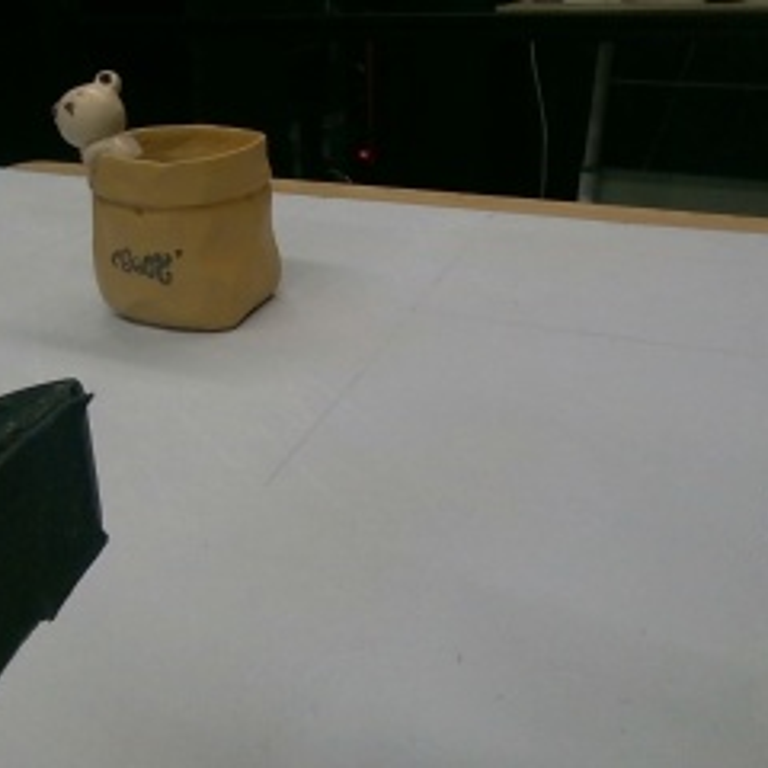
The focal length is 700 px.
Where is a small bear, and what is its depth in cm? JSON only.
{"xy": [88, 110], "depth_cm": 27.8}
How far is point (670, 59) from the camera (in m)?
1.510
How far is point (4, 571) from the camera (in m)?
0.070
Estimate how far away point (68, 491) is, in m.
0.082
